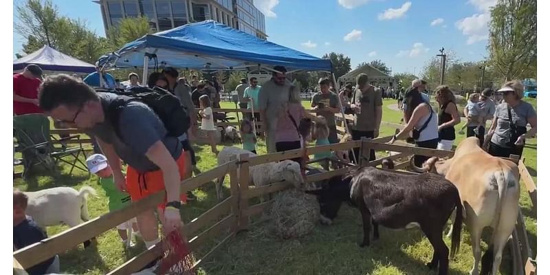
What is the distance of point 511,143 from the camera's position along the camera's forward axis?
13.0 feet

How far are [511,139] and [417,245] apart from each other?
2.19 metres

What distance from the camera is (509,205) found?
7.80 ft

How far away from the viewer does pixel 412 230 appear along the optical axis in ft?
11.9

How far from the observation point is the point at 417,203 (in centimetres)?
276

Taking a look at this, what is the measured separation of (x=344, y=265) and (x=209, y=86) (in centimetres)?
1167

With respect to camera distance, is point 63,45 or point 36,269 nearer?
point 36,269

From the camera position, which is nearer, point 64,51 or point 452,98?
point 452,98

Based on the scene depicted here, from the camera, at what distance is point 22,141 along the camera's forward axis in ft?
18.9

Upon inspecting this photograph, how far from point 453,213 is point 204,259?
2.97 m

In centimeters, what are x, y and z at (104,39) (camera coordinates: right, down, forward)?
(-1934, -1109, 3105)

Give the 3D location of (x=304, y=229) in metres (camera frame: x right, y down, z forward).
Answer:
(0.39, 1.20, 3.55)

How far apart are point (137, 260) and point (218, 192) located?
7.94ft

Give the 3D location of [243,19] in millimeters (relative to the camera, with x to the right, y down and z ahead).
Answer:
(-9105, -33582, 78125)

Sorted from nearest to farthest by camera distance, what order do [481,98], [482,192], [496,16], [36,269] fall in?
[36,269]
[482,192]
[481,98]
[496,16]

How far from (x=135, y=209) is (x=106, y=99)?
2.95ft

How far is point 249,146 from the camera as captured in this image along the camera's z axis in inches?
222

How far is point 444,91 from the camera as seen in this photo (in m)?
4.50

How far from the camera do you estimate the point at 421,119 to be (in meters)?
4.26

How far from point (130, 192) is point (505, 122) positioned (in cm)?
498

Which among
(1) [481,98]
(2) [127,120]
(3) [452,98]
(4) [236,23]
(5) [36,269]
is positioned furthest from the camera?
(4) [236,23]

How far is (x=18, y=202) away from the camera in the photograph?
2.01 meters
